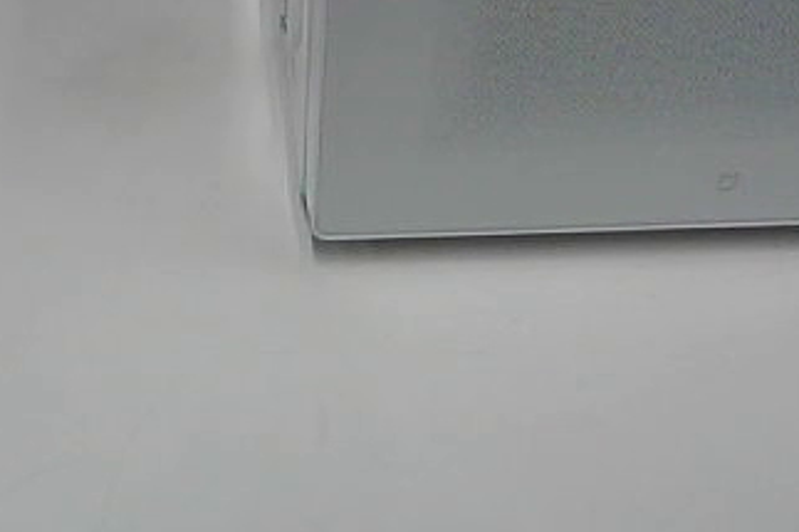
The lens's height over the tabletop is 0.358 m.
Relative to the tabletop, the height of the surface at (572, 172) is 0.047 m.
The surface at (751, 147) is 0.055 m above the tabletop.
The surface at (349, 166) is 0.055 m above the tabletop.
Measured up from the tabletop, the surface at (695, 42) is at 0.104 m.
